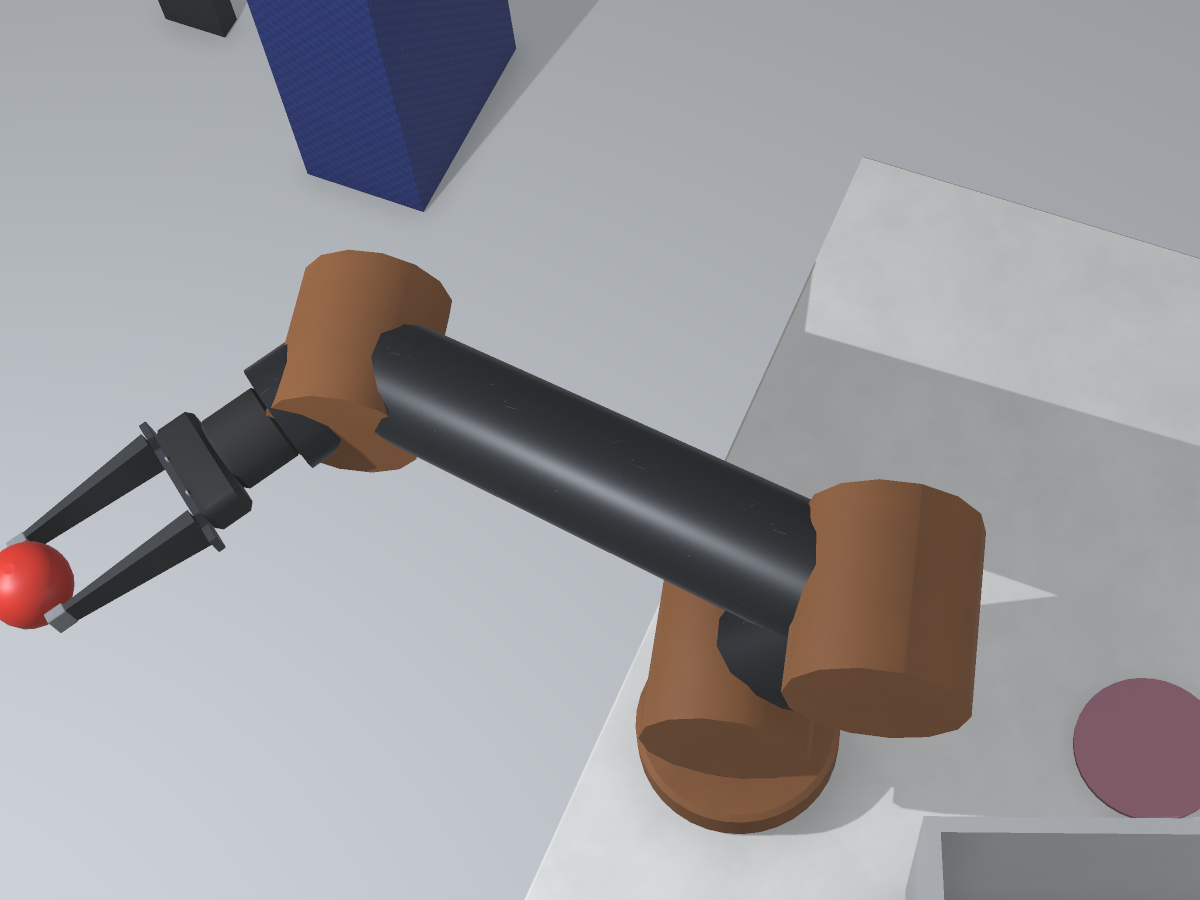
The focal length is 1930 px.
Prompt: Depth to the point at <1110, 708>, please. Answer in metres. Round it.
Response: The camera is separated from the point at <1110, 708> by 1.4 metres.

Prompt: Going by depth from the camera, is the coaster near <1141, 748> the nearer one relative to the point at <219, 44>? Write 1 for yes and 0 for no.
Response: 1

Prompt: Tell me the distance from the viewpoint to the point at <774, 790>. Answer in metres. Round it.
Response: In camera coordinates, the point at <774, 790> has a depth of 1.3 metres.

